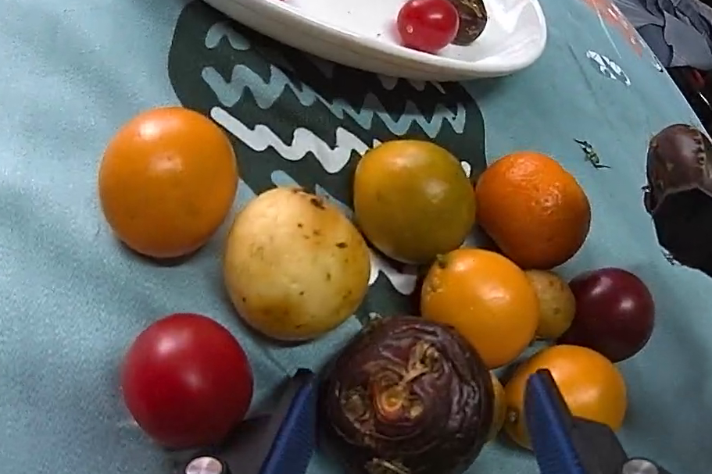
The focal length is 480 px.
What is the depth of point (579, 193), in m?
0.17
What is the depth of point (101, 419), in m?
0.09
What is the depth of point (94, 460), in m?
0.09
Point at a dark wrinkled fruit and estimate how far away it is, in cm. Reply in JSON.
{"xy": [406, 407], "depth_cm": 10.4}
